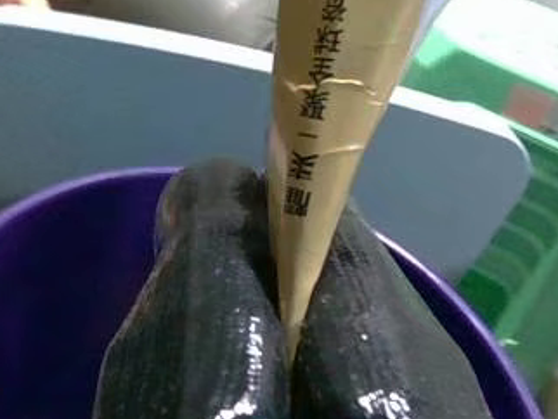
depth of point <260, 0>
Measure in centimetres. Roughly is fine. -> 75
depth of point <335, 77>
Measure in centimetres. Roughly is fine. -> 6
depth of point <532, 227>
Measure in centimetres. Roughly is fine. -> 76
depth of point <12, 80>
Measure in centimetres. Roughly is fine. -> 40
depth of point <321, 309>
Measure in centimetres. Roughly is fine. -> 7
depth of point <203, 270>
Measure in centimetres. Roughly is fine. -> 7
